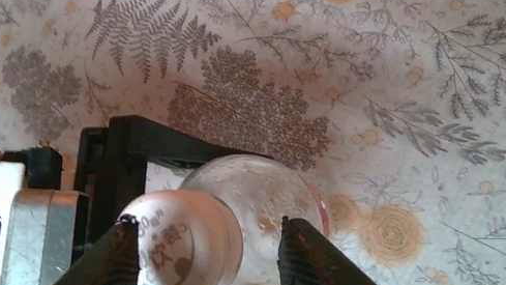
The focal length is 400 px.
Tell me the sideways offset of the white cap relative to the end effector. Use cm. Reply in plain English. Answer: My estimate is 0.5 cm left.
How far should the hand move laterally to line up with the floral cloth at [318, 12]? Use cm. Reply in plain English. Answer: About 10.4 cm right.
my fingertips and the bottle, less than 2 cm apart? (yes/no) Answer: yes
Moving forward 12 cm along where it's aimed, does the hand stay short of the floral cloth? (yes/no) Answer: yes
